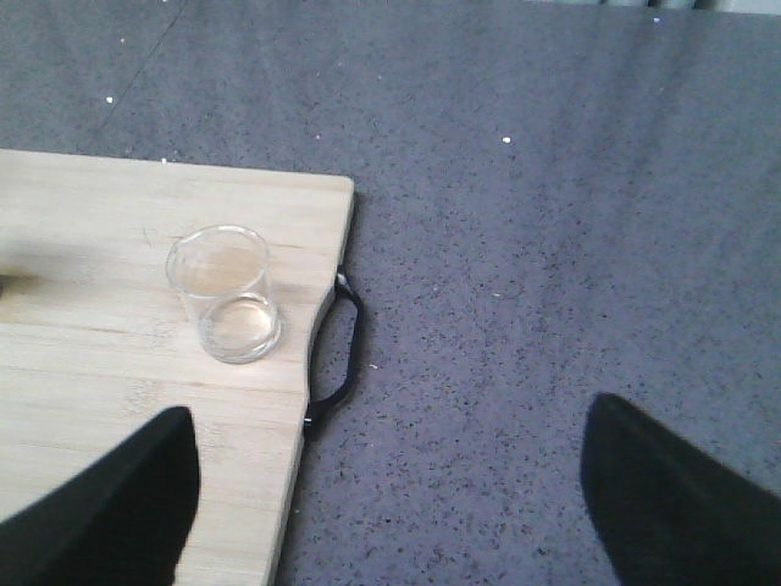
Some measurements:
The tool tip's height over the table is 7.3 in.
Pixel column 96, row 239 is 0.7 in above the table.
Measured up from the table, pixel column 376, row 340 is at 0.0 in.
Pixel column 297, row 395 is 0.7 in above the table.
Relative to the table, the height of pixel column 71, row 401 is 0.7 in.
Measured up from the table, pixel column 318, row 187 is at 0.7 in.
